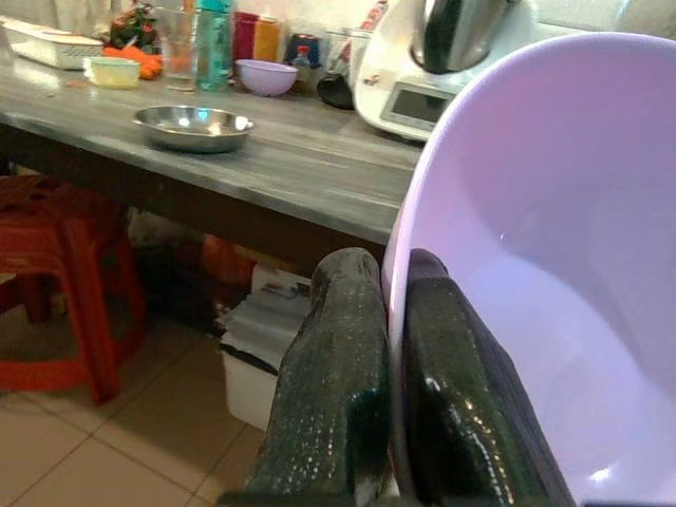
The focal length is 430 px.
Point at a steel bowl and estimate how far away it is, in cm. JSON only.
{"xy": [186, 136], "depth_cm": 51.9}
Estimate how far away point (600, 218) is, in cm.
13.2
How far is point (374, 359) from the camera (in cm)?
6.1
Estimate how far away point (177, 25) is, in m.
0.808
